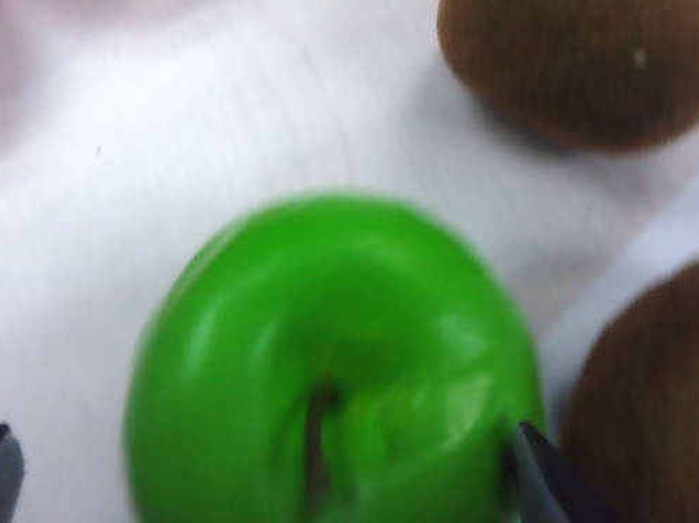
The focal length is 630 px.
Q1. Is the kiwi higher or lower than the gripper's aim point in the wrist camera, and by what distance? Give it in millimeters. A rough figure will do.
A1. up 43 millimetres

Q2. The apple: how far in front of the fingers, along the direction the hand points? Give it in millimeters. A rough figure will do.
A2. ~13 millimetres

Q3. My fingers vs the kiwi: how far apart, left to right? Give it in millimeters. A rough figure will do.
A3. right 66 millimetres

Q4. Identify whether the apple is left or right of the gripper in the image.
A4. right

